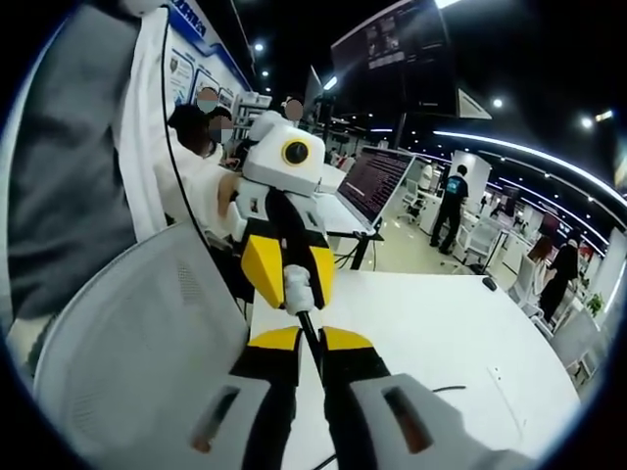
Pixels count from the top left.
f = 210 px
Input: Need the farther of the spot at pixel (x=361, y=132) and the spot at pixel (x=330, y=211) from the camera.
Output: the spot at pixel (x=361, y=132)
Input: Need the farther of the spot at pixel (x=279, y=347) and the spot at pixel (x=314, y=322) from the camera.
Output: the spot at pixel (x=314, y=322)
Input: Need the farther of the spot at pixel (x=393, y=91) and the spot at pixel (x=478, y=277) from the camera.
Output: the spot at pixel (x=478, y=277)
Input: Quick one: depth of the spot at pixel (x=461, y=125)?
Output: 316.1 cm
